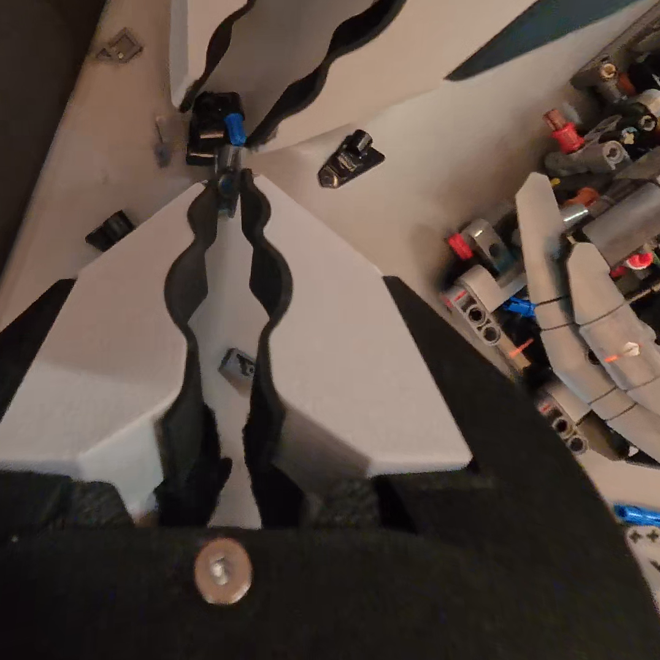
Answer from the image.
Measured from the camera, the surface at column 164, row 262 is 3.6 inches away.
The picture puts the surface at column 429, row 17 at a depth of 3.8 inches.
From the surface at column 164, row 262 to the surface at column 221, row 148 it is 2.4 inches.
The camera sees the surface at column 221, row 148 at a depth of 5.4 inches.
